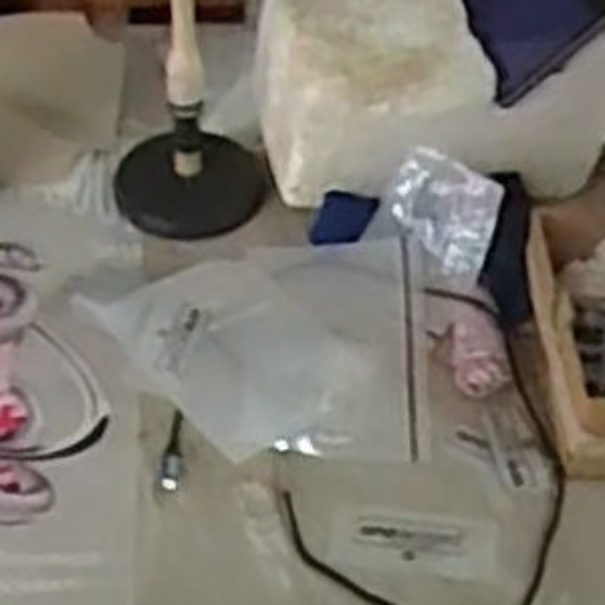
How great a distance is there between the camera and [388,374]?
0.897m

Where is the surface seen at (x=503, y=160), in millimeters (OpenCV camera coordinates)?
(149, -105, 1055)

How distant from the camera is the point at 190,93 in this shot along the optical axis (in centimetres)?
103.2

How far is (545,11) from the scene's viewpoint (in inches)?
40.07

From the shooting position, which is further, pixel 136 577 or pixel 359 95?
pixel 359 95

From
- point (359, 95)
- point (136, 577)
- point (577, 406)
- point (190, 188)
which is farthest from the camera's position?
point (190, 188)

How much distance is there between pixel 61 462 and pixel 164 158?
0.958ft

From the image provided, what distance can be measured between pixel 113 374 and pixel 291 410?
120mm

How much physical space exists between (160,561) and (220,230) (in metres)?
0.342

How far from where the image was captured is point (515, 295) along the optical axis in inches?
38.27

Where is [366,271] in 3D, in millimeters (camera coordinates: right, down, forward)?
(44, -21, 976)

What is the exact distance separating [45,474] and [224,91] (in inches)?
16.87

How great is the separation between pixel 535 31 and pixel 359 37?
0.129 m

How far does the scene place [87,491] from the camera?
86.0 centimetres

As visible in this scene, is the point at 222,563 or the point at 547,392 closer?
the point at 222,563

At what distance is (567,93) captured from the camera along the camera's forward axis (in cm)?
100.6

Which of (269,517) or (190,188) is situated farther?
(190,188)

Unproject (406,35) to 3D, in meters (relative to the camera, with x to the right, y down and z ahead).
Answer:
(0.073, -0.189, 1.008)

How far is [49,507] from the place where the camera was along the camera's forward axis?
841 mm

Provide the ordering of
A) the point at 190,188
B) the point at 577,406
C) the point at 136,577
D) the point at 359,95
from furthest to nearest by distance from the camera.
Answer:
the point at 190,188, the point at 359,95, the point at 577,406, the point at 136,577

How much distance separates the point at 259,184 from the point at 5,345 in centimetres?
26.2

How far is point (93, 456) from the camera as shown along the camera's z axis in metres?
0.881

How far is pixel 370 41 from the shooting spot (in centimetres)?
98.9
